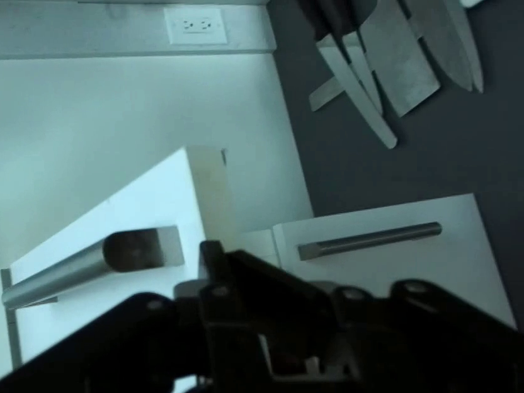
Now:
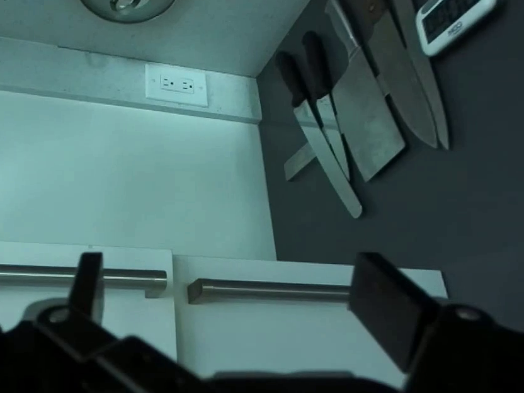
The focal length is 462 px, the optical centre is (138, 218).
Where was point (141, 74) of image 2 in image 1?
[161, 20]
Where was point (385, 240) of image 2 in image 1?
[420, 167]
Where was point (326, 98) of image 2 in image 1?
[353, 35]
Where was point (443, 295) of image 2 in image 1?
[478, 213]
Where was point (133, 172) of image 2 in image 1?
[171, 122]
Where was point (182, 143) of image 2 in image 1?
[209, 85]
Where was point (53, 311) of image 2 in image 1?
on the gripper
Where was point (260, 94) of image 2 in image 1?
[272, 21]
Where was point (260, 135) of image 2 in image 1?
[276, 63]
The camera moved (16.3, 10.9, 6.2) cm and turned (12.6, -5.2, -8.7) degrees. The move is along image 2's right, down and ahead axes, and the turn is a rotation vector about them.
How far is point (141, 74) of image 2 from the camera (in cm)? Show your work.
In image 1: (161, 20)
Lens distortion: small
Without the rotation = (161, 20) rotated by (-12.6, 5.2, 8.7) degrees = (221, 138)
Shift in x = 221 - 141 = 80 px
Pixels from centre = 221 - 138 = 83 px
Depth = (focal length × move right - pixels from centre × move ahead) / shift = (462 × 16.3 - 83 × 6.2) / 80 = (7530.6 - 514.6) / 80 = 7016 / 80 = 87.7 cm
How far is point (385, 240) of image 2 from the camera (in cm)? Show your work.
In image 1: (420, 167)
Lens distortion: small
Without the rotation = (420, 167) rotated by (-12.6, 5.2, 8.7) degrees = (481, 319)
Shift in x = 481 - 385 = 96 px
Pixels from centre = 481 - 138 = 343 px
Depth = (focal length × move right - pixels from centre × move ahead) / shift = (462 × 16.3 - 343 × 6.2) / 96 = (7530.6 - 2126.6) / 96 = 5404 / 96 = 56.3 cm
